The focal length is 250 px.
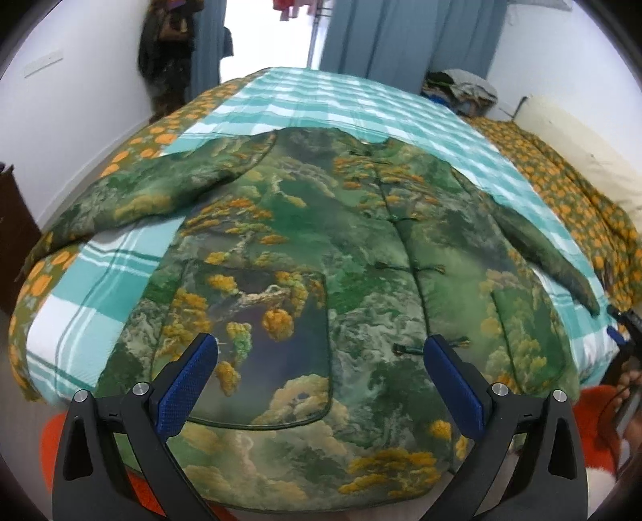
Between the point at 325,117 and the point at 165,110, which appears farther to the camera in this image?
the point at 165,110

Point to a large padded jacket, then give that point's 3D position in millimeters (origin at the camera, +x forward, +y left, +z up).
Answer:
[322, 256], at (248, -3, 10)

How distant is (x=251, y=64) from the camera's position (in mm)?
2238

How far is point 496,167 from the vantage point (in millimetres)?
739

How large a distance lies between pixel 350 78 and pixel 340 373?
1628mm

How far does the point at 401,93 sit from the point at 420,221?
1.451 metres

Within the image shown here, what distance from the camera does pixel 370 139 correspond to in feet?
1.830

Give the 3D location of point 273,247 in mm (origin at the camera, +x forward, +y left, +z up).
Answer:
(250, 46, 20)

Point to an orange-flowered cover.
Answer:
(569,192)

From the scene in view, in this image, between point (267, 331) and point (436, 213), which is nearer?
point (267, 331)

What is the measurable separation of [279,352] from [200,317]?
7.0 centimetres

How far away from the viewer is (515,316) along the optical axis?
21.8cm

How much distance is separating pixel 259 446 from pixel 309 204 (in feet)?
0.887

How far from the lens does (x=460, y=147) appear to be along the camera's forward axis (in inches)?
29.62

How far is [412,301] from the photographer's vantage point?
0.725 feet

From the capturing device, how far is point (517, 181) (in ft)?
2.307

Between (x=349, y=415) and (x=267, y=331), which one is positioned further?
(x=267, y=331)

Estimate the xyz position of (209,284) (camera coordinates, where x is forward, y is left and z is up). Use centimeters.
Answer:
(20.7, 9.7, -1.6)

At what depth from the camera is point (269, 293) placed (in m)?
0.209
